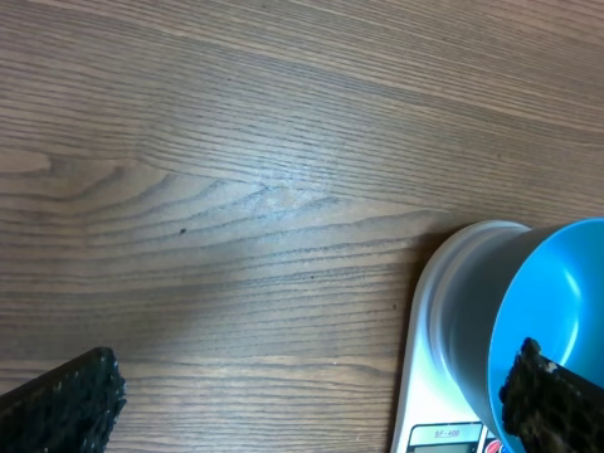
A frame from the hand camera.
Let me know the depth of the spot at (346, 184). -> 303mm
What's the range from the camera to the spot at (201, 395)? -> 276mm
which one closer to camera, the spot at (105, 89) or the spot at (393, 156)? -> the spot at (105, 89)
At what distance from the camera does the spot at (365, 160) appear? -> 307mm
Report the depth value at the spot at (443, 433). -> 309mm
